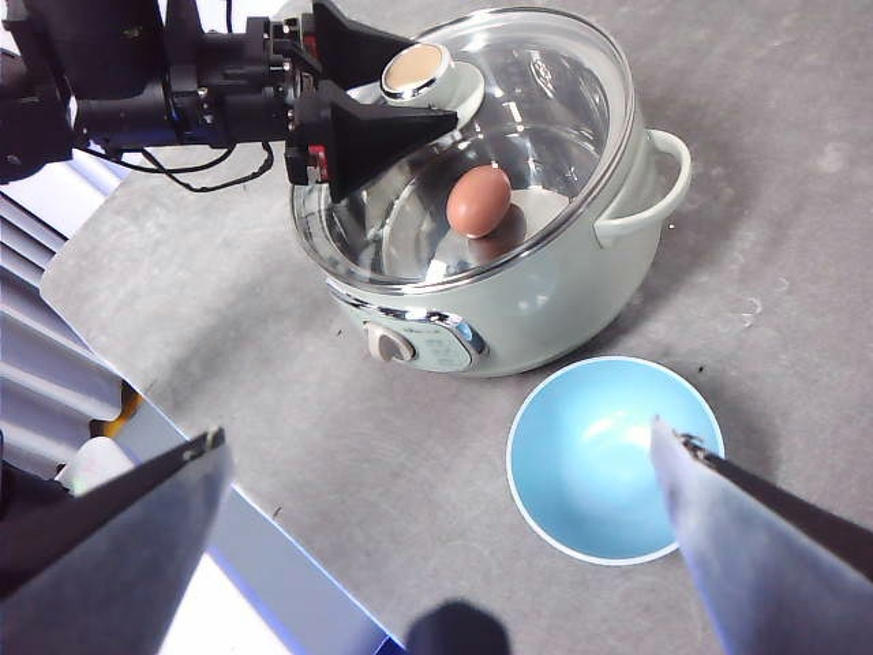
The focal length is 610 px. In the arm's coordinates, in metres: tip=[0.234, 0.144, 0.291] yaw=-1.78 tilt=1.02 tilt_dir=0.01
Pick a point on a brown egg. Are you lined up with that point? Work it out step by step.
Brown egg: pixel (478, 201)
Spot straight below the gripper: (610, 641)
Error right in the picture ≈ -0.041 m
Error up in the picture ≈ 0.271 m
Picture right, in the arm's axes = (cos(yaw), sin(yaw)) = (cos(-1.78), sin(-1.78)) = (-0.208, -0.978)
Picture up, in the arm's axes = (-sin(yaw), cos(yaw)) = (0.978, -0.208)
Move = error right × picture right + error up × picture up = -0.041 × (-0.208, -0.978) + 0.271 × (0.978, -0.208) = (0.274, -0.016) m
Goal = tip + move = (0.234, 0.144) + (0.274, -0.016) = (0.508, 0.128) m
Length of the move = √(0.274² + (-0.016)²) = 0.274 m
Lined up (within 0.02 m)? 0.274 ≥ 0.02, so no
